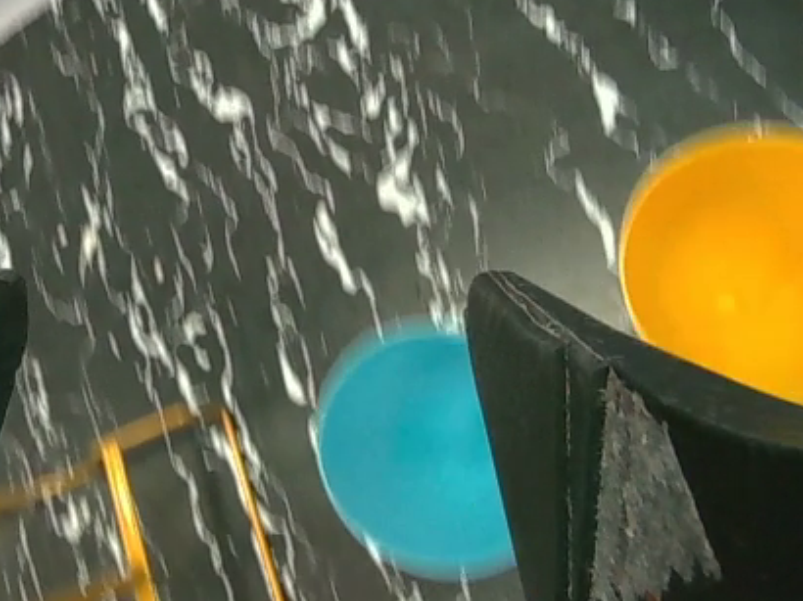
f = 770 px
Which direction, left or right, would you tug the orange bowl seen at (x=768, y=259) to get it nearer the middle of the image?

left

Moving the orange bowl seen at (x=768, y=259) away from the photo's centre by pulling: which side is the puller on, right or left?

right

